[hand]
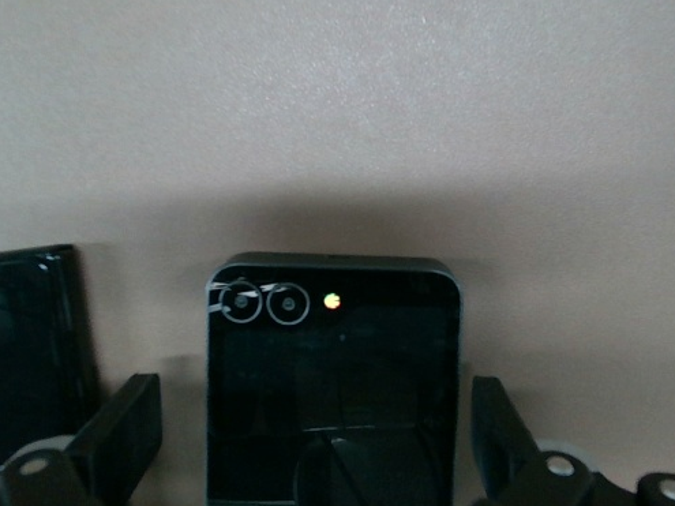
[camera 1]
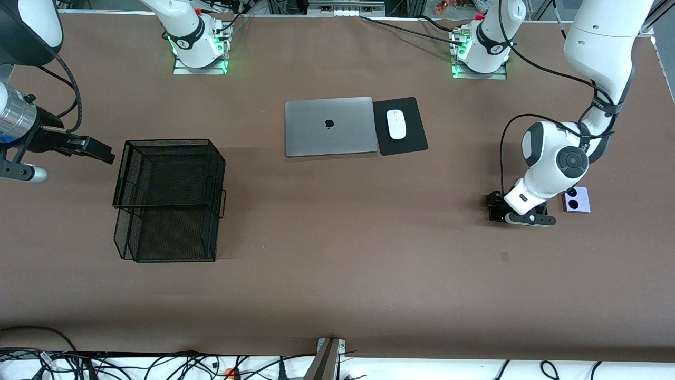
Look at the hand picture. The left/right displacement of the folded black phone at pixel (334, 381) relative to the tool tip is 0.006 meters to the right.
